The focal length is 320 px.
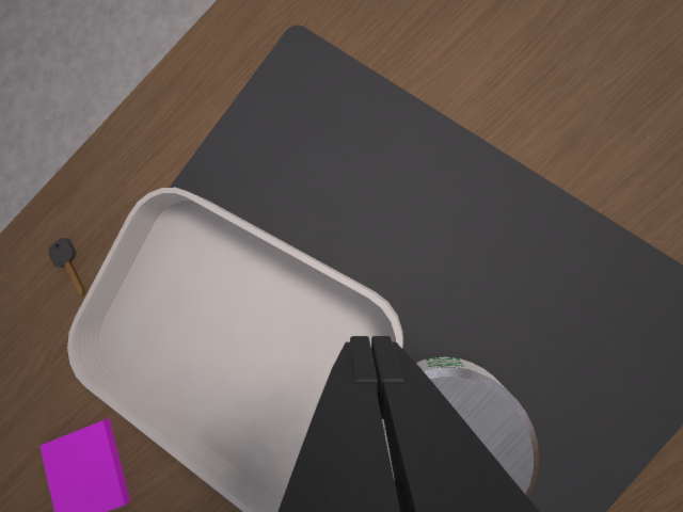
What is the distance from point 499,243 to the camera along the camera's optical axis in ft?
0.689

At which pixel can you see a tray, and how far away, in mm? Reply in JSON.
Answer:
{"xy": [218, 340], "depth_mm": 239}

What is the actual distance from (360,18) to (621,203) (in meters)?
0.224

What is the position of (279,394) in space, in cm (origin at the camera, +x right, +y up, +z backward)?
(-4.4, -9.8, -22.6)

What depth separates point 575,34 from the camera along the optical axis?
21.3 cm

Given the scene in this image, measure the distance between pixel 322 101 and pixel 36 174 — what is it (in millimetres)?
1882

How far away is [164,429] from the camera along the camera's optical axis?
22.7 cm

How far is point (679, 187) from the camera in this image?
0.194m

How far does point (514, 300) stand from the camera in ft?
0.673

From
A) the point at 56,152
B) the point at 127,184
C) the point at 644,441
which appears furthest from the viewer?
the point at 56,152

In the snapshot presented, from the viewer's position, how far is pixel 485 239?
21.2 cm

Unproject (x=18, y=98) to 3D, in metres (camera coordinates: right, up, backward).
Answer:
(-1.564, 0.763, -1.540)

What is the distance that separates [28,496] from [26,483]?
0.40 inches

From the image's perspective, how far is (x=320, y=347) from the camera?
22.3cm

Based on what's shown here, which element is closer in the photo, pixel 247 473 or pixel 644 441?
pixel 644 441

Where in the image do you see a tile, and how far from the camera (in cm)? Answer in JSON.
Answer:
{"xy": [85, 470], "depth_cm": 24.8}

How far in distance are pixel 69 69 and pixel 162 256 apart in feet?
6.217

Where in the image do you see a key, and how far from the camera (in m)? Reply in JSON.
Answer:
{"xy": [64, 258], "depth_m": 0.273}

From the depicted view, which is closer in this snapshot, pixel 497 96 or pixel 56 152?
pixel 497 96

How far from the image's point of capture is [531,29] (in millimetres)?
219
